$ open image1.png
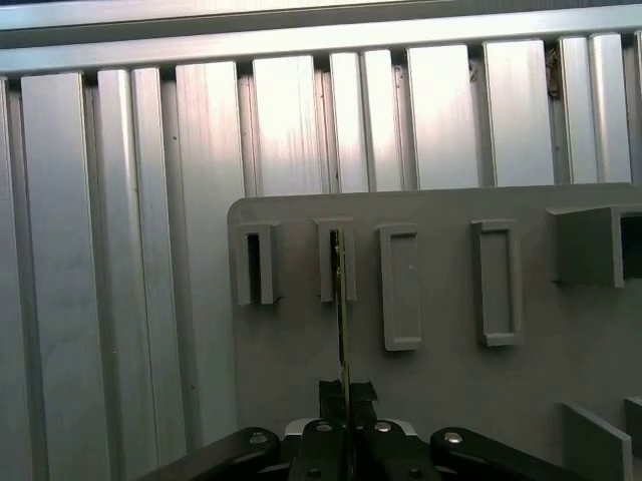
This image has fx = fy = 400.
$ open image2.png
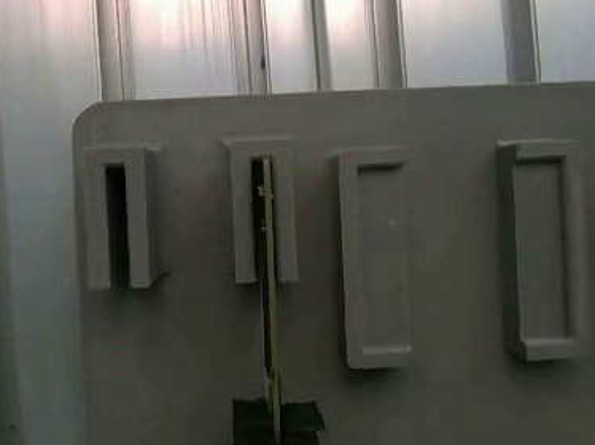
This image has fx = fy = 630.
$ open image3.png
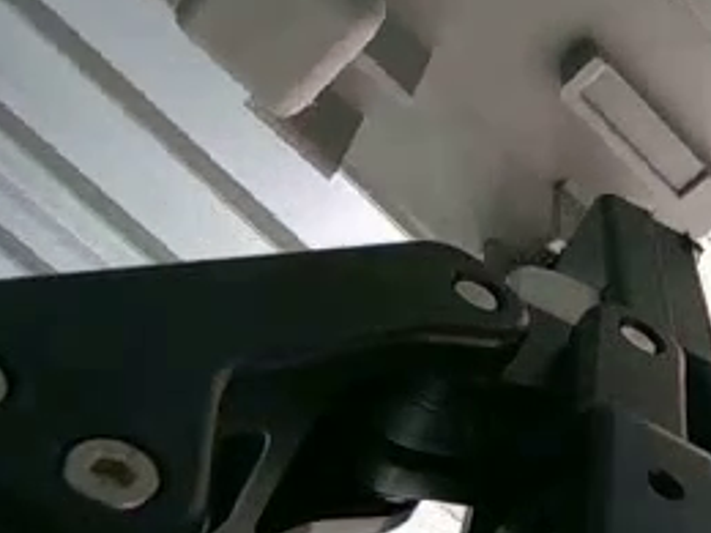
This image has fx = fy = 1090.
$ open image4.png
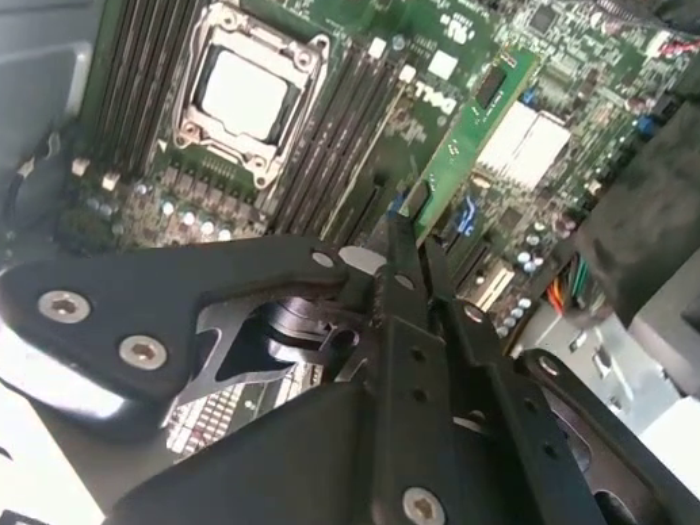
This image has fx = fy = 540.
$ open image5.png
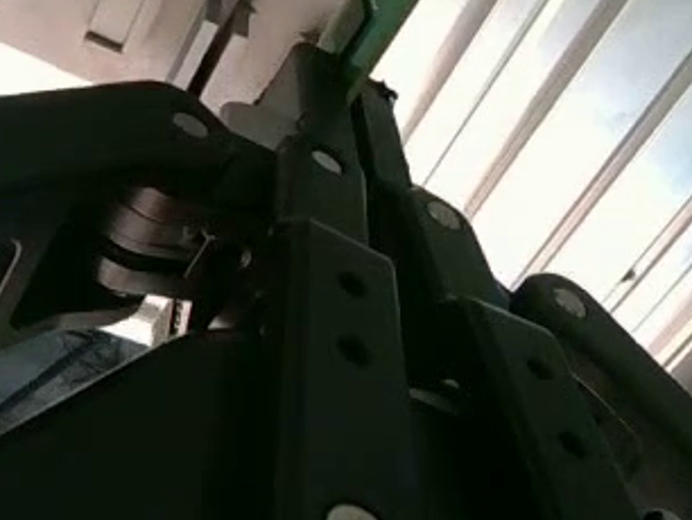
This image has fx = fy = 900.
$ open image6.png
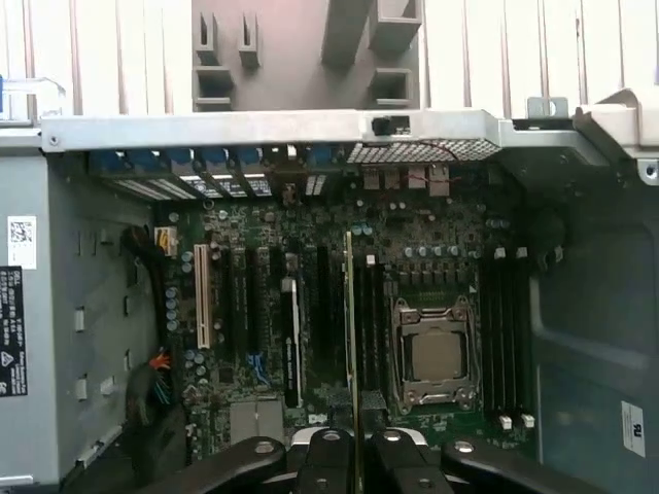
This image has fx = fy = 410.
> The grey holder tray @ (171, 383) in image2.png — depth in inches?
~7.0 inches
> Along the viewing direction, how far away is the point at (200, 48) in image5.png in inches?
~10.7 inches
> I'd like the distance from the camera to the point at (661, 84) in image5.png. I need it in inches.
~12.7 inches
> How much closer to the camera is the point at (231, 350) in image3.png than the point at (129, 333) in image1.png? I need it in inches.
4.2 inches
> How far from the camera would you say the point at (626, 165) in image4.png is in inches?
~12.5 inches
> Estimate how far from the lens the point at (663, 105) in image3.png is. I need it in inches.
~13.2 inches
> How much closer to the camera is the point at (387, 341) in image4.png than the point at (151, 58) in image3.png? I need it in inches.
11.0 inches
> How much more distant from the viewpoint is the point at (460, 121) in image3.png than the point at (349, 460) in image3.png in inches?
~9.5 inches
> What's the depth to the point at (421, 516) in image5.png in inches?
~2.9 inches
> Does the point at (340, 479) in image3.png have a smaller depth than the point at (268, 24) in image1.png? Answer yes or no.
yes
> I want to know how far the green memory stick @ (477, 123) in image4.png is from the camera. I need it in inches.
~6.3 inches
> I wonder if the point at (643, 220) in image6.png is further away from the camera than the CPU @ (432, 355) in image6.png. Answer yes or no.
no
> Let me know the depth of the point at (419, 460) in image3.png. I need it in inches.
~4.5 inches
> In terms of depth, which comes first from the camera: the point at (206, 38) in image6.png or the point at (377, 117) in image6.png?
the point at (377, 117) in image6.png
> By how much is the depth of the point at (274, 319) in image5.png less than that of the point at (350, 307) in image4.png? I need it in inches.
1.2 inches
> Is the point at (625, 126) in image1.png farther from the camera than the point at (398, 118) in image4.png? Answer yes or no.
no
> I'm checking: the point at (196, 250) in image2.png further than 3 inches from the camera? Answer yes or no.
yes
